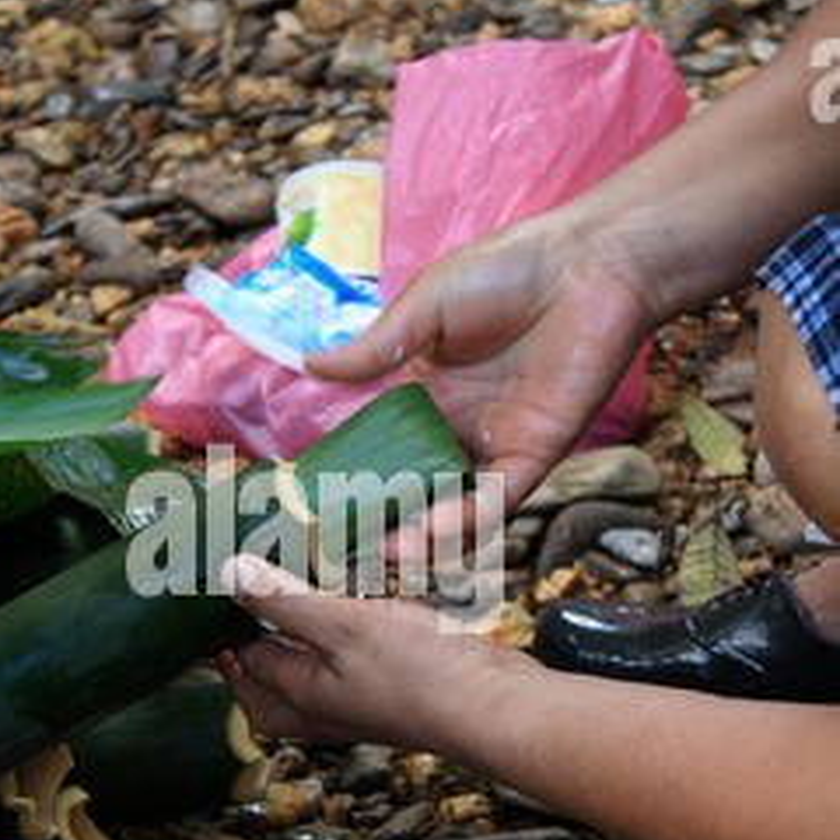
Along the viewing direction, how far away is the point at (491, 1)? Answer: Approx. 1.97 m.
Along the viewing direction, how far away is the plastic packet? Answer: Approx. 1.51 m.
Along the viewing direction, how far away is the point at (488, 271)? Answer: Approx. 1.32 m.
Along the viewing direction, how far away is the point at (71, 656)? Answer: Approx. 1.12 m.
Along the viewing direction, how far away is the point at (61, 295)? Answer: Approx. 1.74 m.
How much is the distance from the point at (71, 656) to the plastic packet near (288, 306)? Answer: Approx. 0.43 m.
